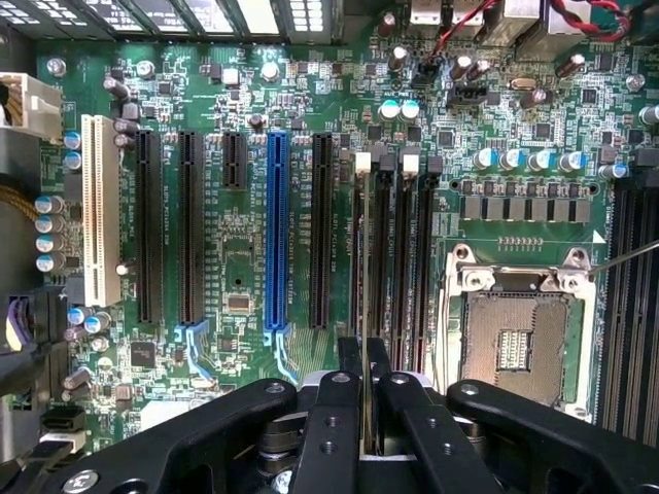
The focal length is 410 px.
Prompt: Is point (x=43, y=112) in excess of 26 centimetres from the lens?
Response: nope

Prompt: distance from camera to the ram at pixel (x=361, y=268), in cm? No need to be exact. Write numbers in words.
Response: nineteen centimetres

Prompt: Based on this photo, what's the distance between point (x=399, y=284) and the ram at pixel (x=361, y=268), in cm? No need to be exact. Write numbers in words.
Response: two centimetres

